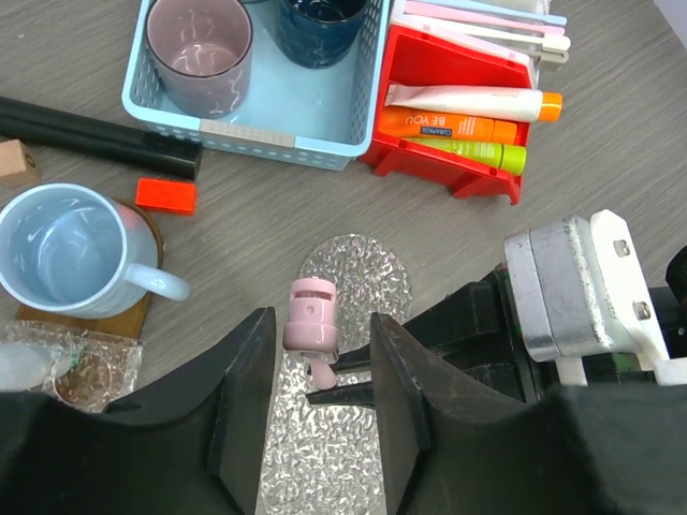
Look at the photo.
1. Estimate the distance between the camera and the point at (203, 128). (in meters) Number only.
0.379
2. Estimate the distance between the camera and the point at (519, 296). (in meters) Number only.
0.148
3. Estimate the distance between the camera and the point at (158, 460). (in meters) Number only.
0.051
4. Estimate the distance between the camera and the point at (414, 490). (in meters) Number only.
0.074
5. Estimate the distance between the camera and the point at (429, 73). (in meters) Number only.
0.476
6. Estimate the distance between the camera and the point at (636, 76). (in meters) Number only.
0.579
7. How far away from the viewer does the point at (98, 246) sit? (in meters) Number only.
0.396
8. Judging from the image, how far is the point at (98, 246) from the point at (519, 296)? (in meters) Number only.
0.367
